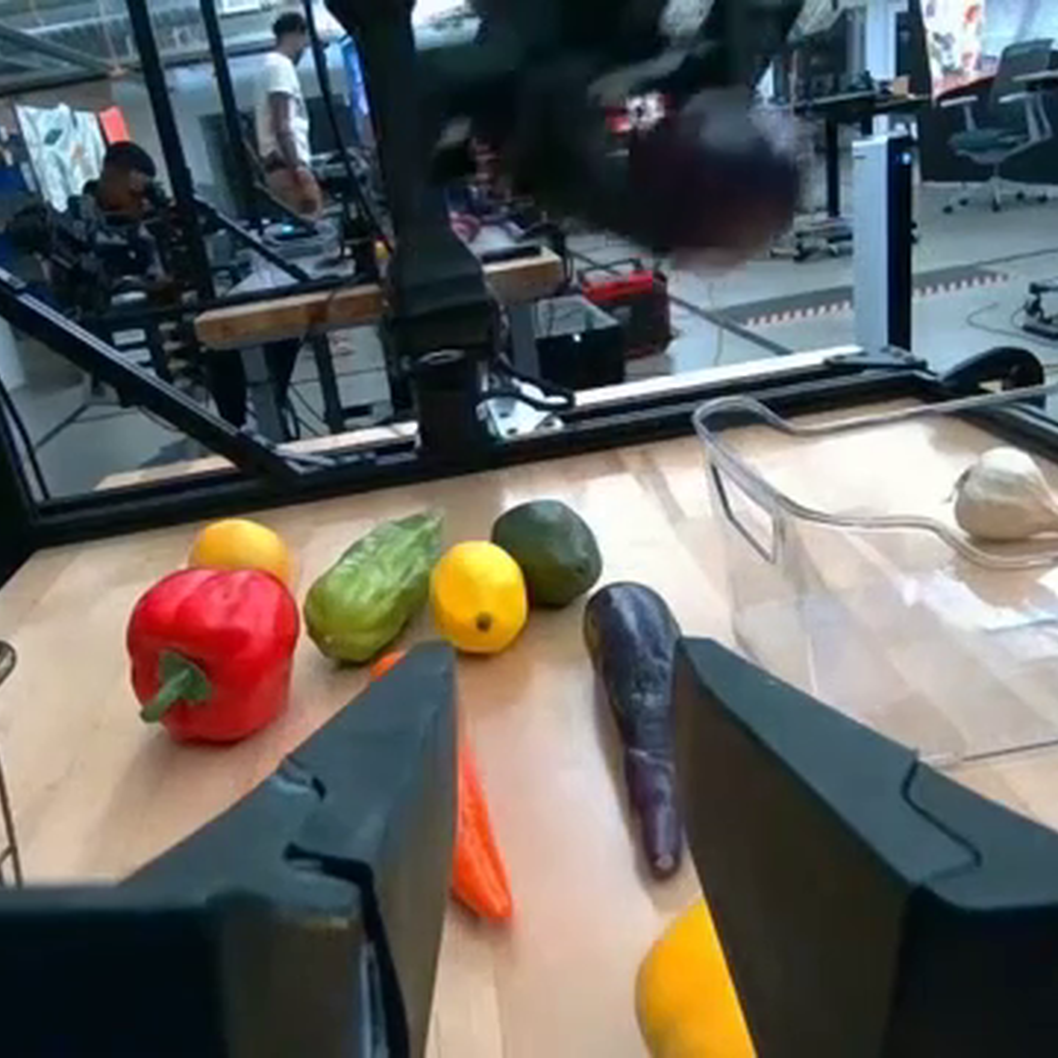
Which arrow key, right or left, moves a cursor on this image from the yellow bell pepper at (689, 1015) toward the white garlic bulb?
right
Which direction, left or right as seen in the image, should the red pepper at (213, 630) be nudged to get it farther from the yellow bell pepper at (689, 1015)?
left
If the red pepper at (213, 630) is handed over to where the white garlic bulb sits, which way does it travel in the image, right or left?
right
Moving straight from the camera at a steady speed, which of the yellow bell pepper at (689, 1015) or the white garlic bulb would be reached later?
the white garlic bulb
